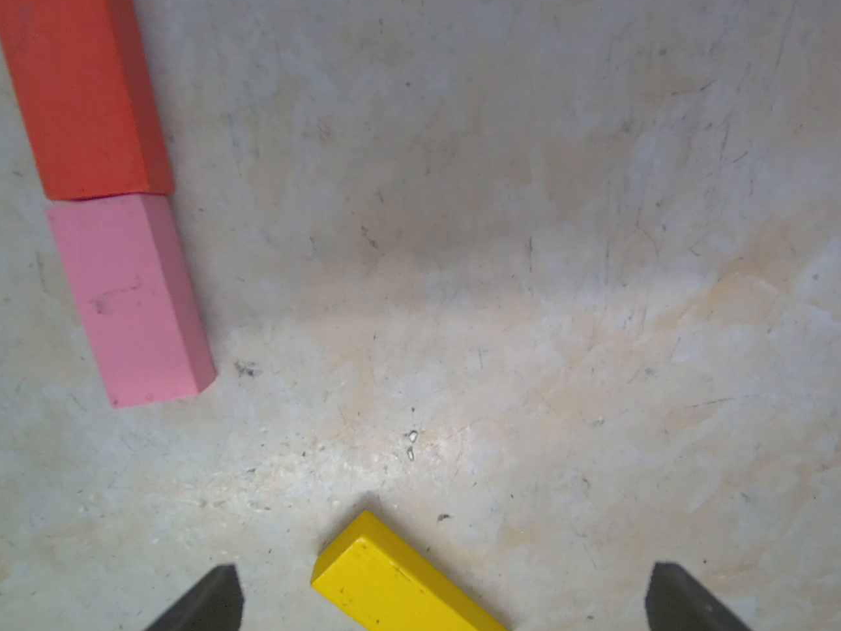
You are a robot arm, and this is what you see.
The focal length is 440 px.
Q: How far past the fingertips, in the pointing direction, is the pale pink block at 115,235?
A: 62 millimetres
Q: How far away from the fingertips is the yellow block at 372,574?
A: 83 millimetres
Q: Please report the left/right offset of the pale pink block at 115,235 from the gripper.
A: left 99 millimetres
Q: How much up or down, in tool terms, separates the jaws' aim from the pale pink block at 115,235?
A: up 50 millimetres
